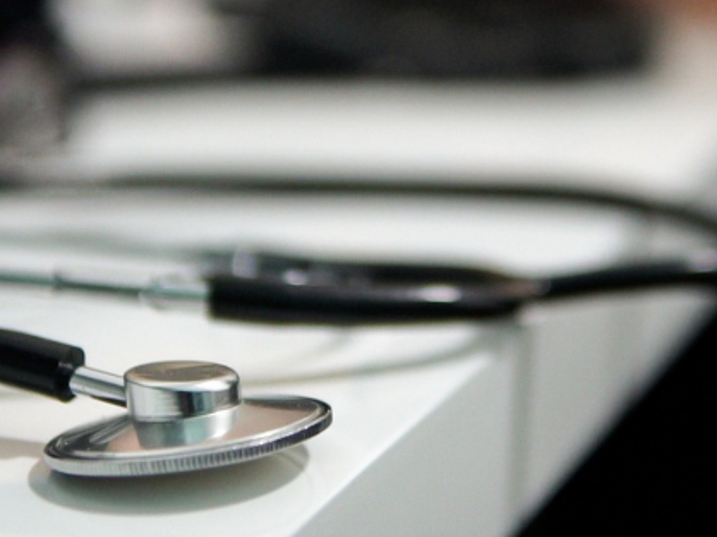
Question: Check the length of the stethoscope chest piece at pixel (186, 424). (in cm) Digits only.
Answer: 4.5

